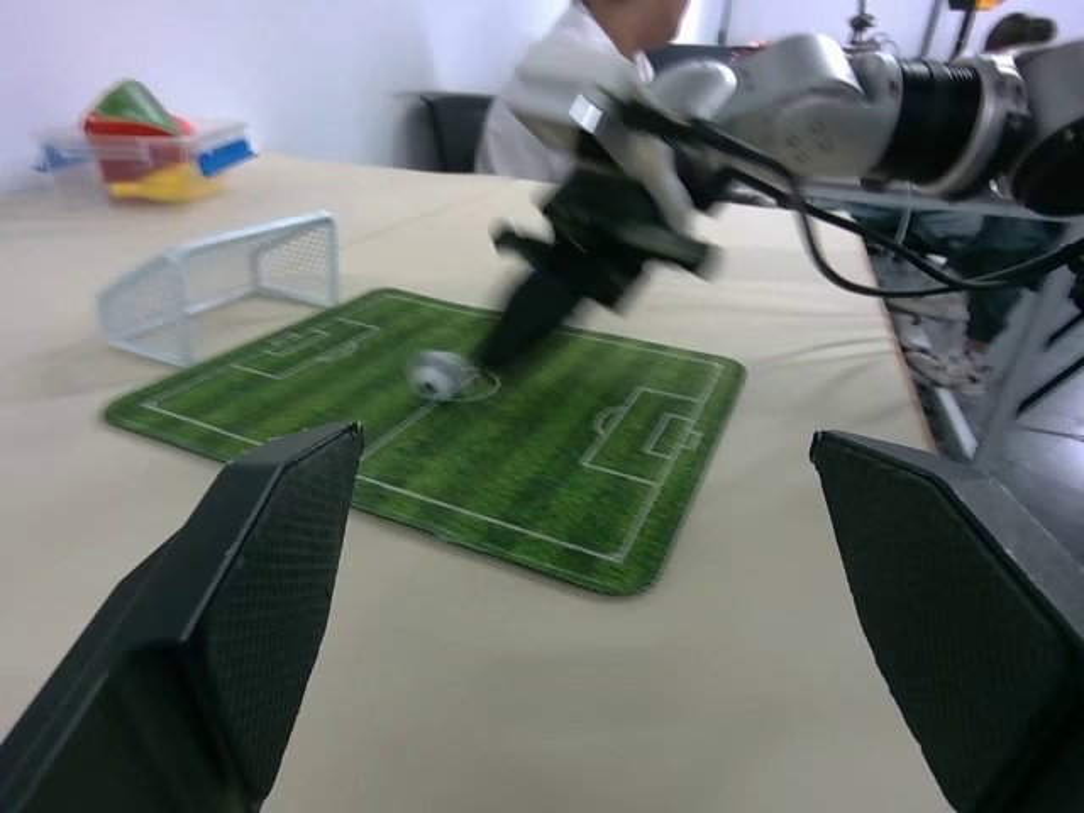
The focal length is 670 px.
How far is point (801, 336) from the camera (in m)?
0.396
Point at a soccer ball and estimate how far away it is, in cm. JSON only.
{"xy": [437, 373], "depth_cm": 29.5}
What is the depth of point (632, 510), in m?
0.230
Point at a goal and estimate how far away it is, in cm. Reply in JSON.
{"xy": [153, 309], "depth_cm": 32.9}
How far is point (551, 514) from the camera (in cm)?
22.7
